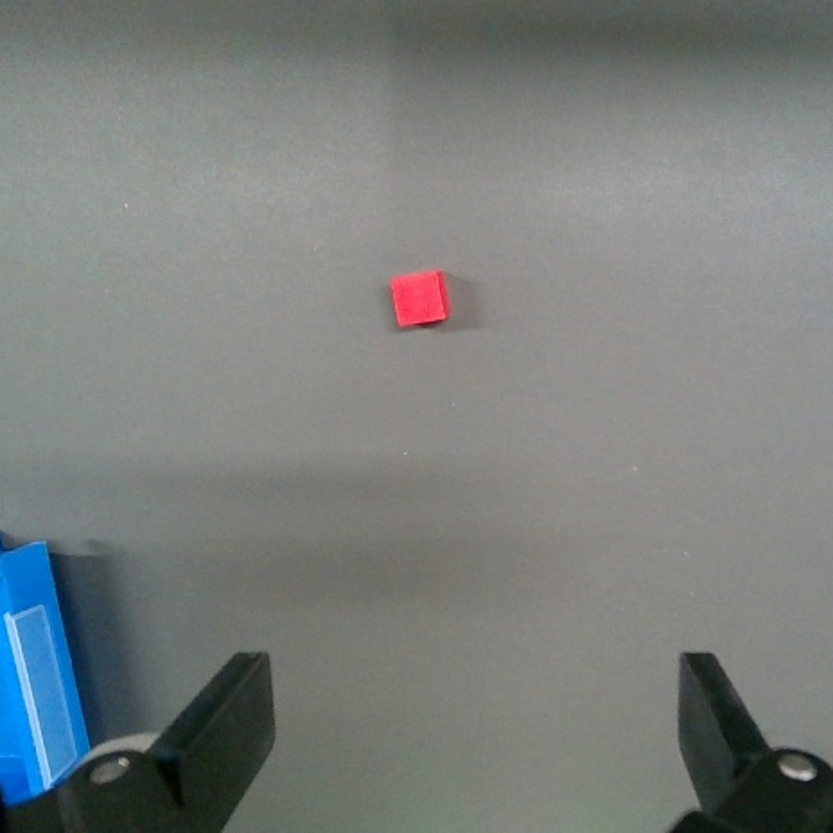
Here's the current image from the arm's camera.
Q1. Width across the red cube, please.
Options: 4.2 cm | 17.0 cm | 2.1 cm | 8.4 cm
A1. 4.2 cm

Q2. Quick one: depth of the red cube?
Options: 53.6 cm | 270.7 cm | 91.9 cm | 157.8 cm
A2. 53.6 cm

